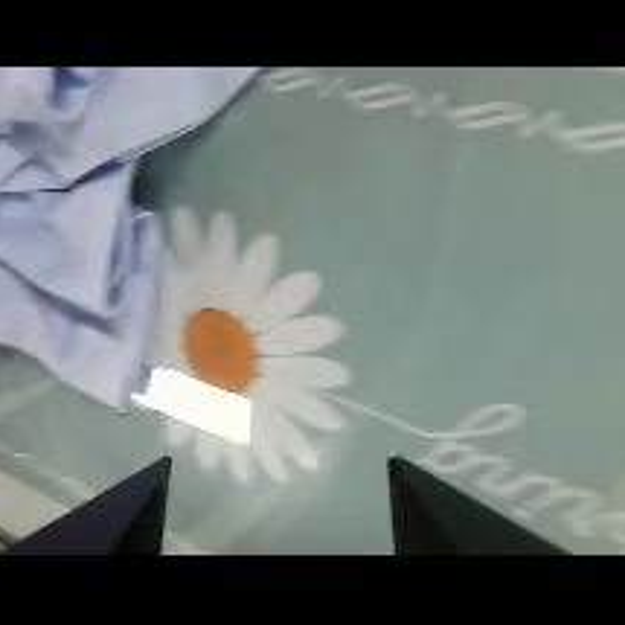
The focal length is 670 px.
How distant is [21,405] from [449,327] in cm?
25.5

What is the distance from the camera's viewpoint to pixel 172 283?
29.1 centimetres

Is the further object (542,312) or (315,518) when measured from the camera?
(315,518)

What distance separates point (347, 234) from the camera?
24.6 centimetres

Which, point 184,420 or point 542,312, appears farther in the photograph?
point 184,420

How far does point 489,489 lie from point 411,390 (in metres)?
0.046

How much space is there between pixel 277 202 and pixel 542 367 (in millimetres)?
112

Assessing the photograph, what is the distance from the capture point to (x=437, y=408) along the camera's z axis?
0.249m

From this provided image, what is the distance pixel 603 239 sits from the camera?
208 mm

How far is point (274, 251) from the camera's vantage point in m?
0.262

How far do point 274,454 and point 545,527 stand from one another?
0.371 feet

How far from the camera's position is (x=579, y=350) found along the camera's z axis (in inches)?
8.63

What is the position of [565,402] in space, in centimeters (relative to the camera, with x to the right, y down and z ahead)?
(8.4, 3.0, 22.6)

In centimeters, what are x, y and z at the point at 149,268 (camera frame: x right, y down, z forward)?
(-7.2, -1.9, 29.1)

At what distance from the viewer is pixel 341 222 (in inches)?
9.68

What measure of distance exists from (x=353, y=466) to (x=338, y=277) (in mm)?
80

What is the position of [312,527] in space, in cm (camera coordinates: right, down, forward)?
(0.0, 9.7, 29.5)

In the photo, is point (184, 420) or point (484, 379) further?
point (184, 420)

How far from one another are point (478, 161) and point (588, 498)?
4.71 inches

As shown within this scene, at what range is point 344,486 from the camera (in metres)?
0.279

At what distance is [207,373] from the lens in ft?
0.973
